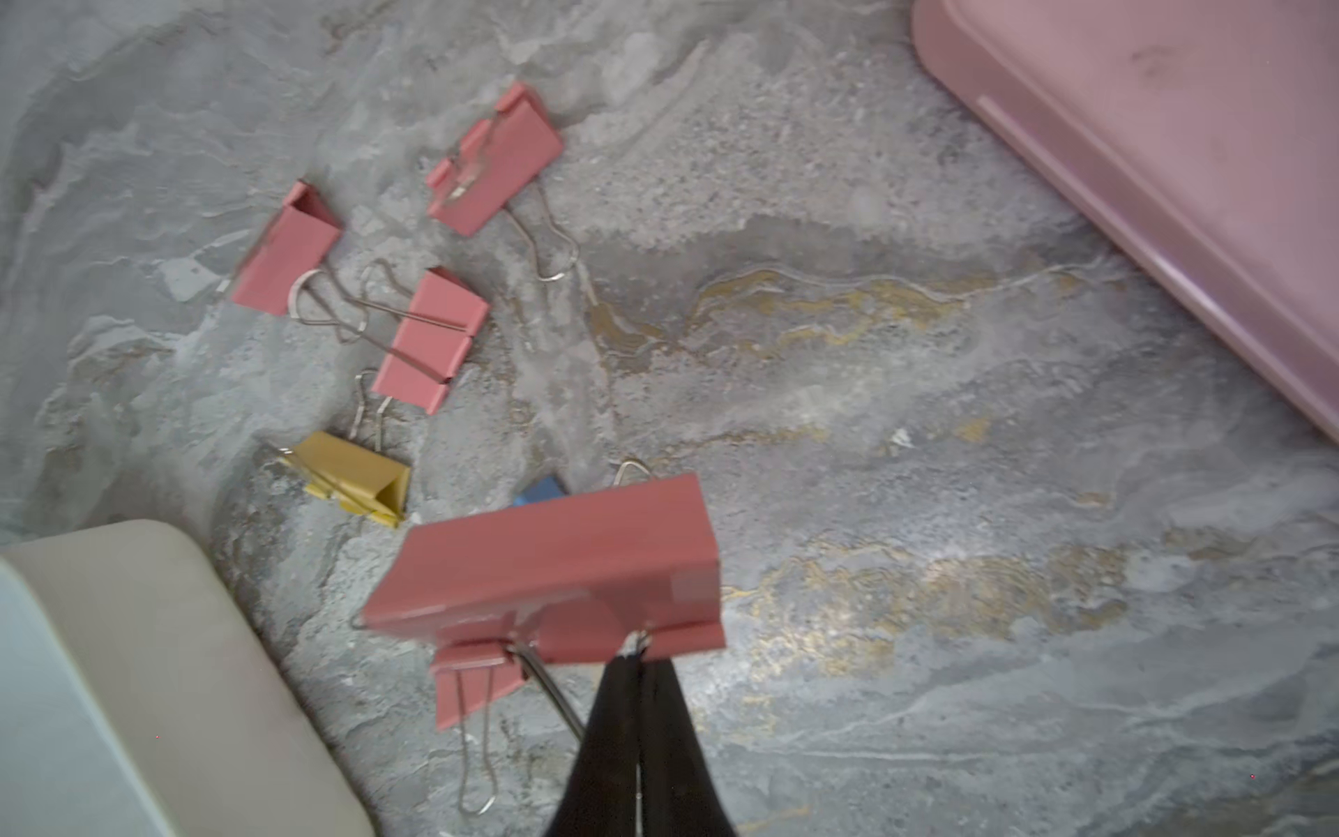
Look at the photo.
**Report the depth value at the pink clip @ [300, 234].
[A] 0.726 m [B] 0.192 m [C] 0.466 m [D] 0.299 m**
[B]

